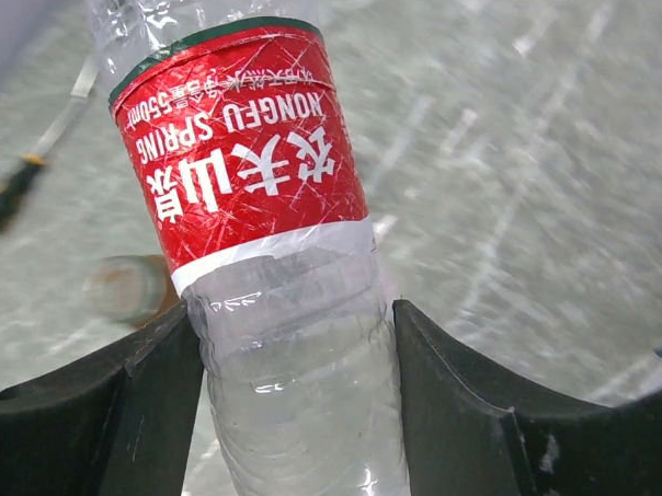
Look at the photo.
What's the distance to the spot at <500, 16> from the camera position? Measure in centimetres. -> 41.5 centimetres
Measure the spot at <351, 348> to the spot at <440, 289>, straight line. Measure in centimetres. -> 27.7 centimetres
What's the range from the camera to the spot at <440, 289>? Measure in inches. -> 15.0 inches
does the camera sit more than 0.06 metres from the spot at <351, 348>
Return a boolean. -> true
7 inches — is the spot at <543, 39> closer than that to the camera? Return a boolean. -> false
